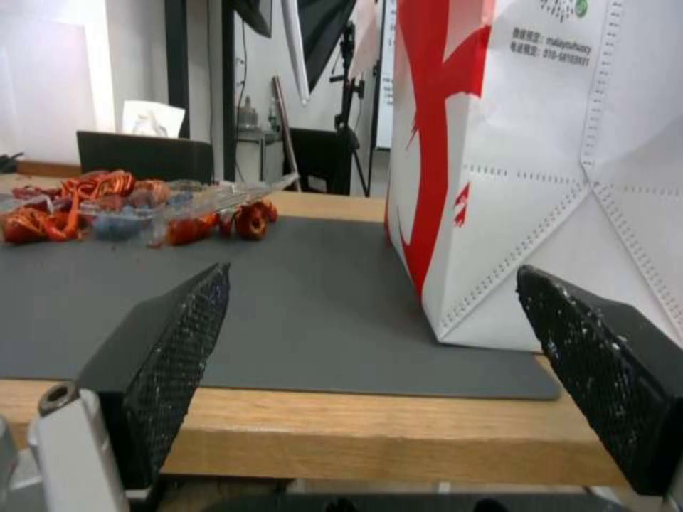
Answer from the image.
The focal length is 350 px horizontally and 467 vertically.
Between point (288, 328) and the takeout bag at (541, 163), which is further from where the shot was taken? point (288, 328)
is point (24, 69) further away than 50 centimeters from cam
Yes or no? Yes
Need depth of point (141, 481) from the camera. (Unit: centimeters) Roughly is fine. 8
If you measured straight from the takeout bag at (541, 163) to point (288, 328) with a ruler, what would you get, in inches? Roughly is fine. 8
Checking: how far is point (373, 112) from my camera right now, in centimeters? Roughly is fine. 255
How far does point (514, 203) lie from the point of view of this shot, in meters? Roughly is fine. 0.24
